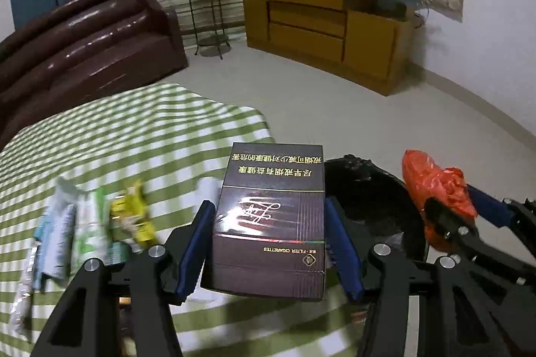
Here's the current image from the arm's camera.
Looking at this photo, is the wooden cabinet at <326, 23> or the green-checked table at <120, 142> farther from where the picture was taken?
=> wooden cabinet
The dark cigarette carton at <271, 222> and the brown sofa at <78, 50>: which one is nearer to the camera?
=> dark cigarette carton
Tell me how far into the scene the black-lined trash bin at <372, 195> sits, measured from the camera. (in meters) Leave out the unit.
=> 0.341
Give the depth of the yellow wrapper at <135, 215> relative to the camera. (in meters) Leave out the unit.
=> 0.161
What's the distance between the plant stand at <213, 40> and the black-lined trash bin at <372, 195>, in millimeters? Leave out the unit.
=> 2096
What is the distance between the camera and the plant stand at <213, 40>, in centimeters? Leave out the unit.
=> 200.8
